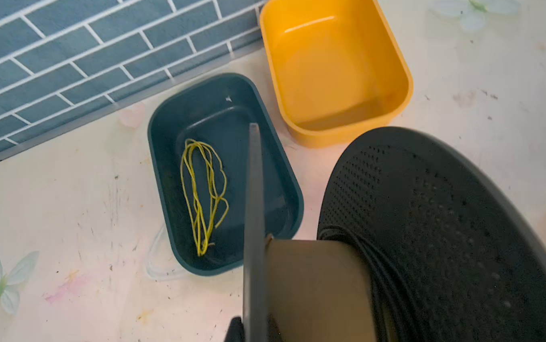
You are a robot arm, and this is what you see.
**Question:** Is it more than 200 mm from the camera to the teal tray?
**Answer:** Yep

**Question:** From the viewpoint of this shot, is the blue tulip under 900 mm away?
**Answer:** Not visible

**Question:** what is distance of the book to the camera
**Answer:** No book in this image

